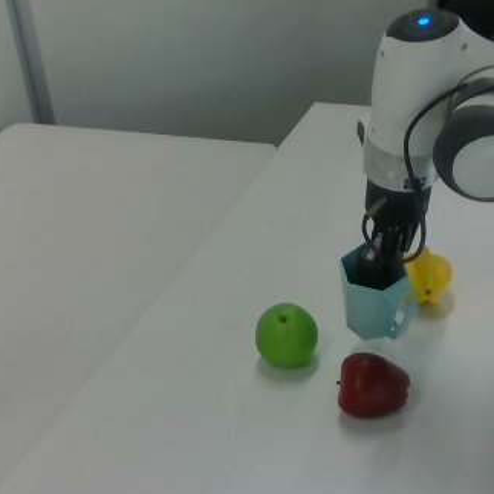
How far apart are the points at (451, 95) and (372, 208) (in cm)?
16.5
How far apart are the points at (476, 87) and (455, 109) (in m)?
0.03
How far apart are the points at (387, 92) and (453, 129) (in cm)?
10.0
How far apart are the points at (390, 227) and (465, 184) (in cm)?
18.3
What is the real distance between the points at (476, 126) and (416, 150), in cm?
12.4
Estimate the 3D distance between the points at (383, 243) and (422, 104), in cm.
18.9
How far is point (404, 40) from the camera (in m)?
0.91
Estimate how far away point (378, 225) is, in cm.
107.4
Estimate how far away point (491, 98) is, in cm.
88.2
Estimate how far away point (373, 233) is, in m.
1.08
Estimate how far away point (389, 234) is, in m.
1.08
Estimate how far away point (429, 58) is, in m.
0.91
